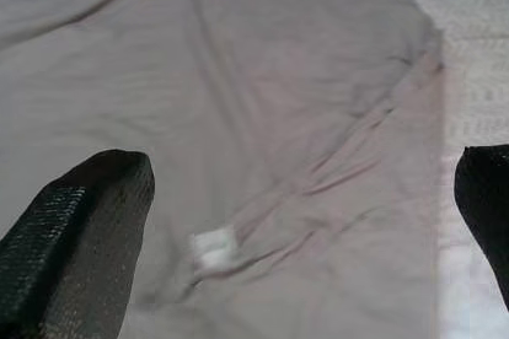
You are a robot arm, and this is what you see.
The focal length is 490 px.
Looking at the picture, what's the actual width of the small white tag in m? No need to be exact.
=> ~0.04 meters
